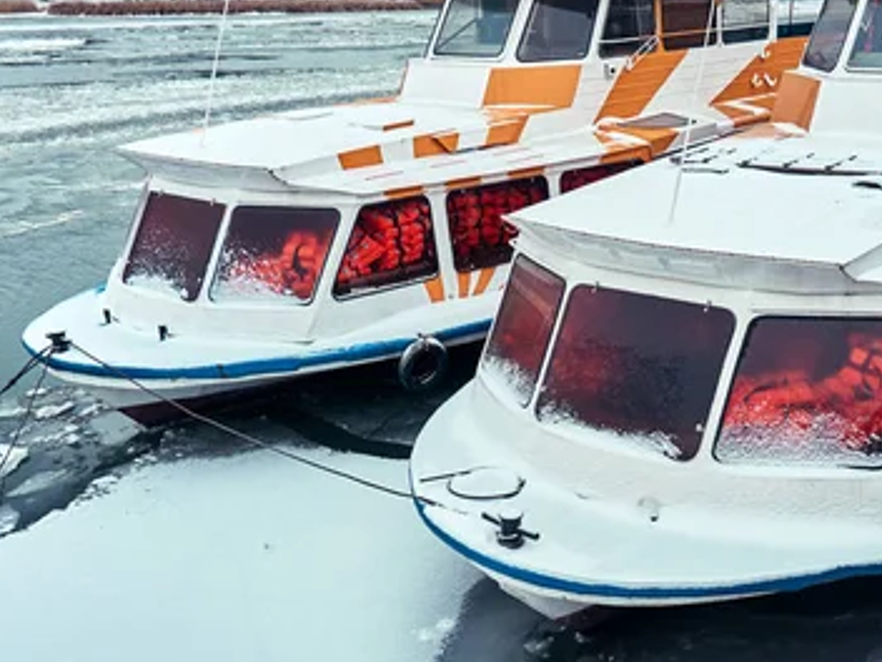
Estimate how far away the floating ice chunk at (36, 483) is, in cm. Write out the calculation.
Edge pixels: (5, 494), (74, 472)
Physical size ~ 43.7 cm
Size in pixels = sqrt((74 - 5)**2 + (494 - 472)**2) = 72 px
Focal length ~ 1090 px
Distance from the camera = focal length * physical size / size in pixels = 1090 * 43.7 / 72 = 661.6 cm
